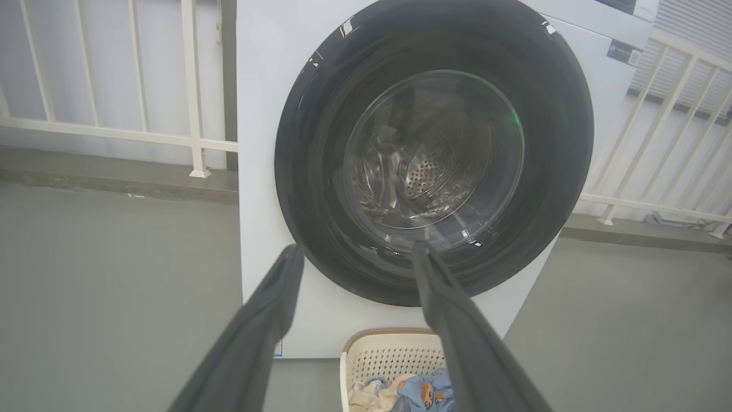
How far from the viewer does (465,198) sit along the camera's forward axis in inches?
21.19

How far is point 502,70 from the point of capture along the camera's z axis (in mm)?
381

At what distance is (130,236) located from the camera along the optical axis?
95.0 cm

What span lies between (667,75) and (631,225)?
85.9 cm

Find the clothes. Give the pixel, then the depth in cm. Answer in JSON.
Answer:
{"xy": [420, 392], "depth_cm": 46.3}

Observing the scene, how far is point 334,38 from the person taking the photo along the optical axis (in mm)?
339

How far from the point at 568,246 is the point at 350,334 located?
142.0 centimetres

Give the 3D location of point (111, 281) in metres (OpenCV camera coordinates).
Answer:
(-0.704, 0.169, 0.750)

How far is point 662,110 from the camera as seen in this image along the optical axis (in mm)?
1414

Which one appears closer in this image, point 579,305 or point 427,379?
point 427,379

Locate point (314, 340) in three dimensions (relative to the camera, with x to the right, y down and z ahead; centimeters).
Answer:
(-11.0, 25.4, 59.2)

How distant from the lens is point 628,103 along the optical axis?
4.541 feet

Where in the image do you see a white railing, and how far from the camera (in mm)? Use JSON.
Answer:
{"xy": [114, 131], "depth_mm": 1170}

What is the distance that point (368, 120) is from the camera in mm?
431

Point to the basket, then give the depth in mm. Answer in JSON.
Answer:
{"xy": [389, 355], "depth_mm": 597}

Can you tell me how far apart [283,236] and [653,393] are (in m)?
1.03

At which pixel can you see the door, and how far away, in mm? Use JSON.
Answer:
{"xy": [321, 114], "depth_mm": 379}

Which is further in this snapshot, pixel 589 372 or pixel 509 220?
pixel 589 372

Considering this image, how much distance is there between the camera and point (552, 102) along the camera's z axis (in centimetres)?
39.8

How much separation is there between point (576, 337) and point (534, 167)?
2.349ft

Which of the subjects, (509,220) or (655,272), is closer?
(509,220)
